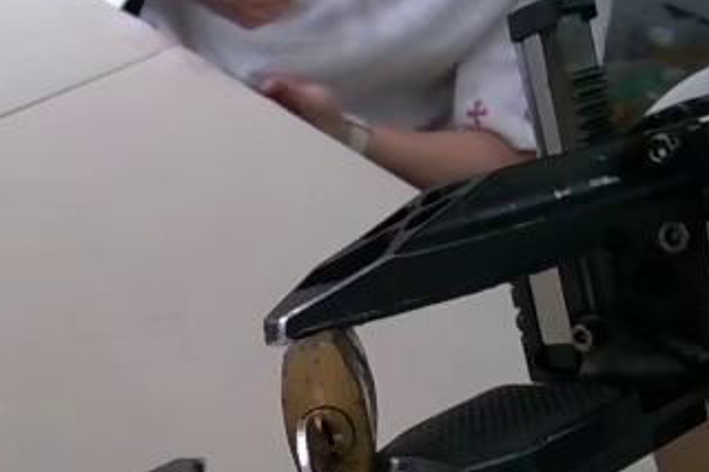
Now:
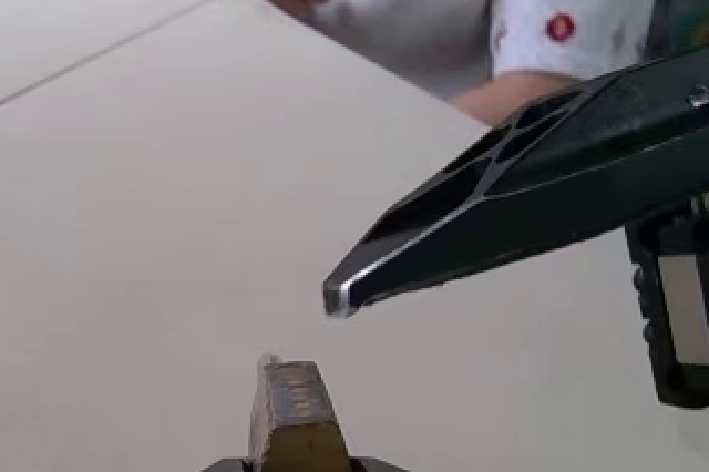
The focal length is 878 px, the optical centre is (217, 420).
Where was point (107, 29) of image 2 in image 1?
[54, 76]
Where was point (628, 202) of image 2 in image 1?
moved
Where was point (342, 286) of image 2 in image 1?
moved
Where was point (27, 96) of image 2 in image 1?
out of view
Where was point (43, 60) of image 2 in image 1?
out of view
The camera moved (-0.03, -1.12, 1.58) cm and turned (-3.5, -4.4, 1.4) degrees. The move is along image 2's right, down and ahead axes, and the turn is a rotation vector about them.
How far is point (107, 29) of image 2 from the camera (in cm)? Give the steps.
Same point in image 1: (54, 76)
Lens distortion: small
With the camera's turn undone = (54, 76) rotated by (3.5, 4.4, -1.4) degrees = (111, 20)
Parallax in y = 20 - 29 = -9 px, too small to triangulate
Depth ≈ 44.8 cm
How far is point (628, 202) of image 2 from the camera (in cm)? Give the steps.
Same point in image 1: it moved, so can't triangulate
Depth ≈ 11.0 cm
